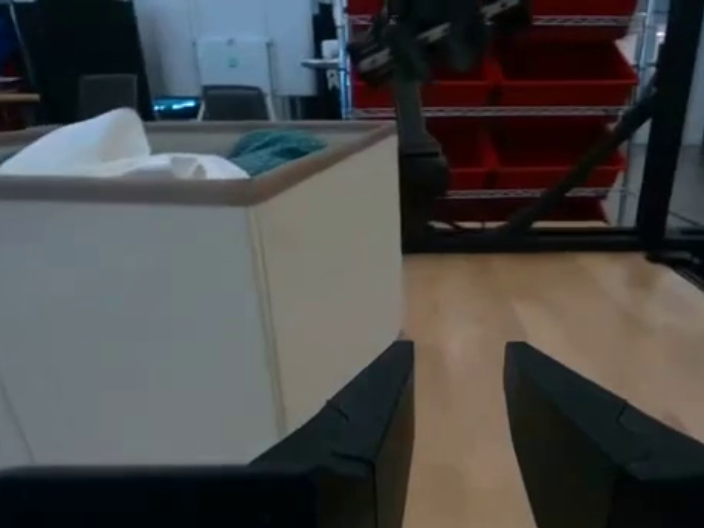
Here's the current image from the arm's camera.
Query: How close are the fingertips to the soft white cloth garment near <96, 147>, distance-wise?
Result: Roughly 26.7 cm.
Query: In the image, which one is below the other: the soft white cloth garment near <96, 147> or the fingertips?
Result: The fingertips.
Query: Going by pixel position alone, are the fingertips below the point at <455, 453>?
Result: No.
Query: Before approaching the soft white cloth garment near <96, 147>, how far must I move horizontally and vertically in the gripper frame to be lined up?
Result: Left: 19.1 cm; up: 3.1 cm.
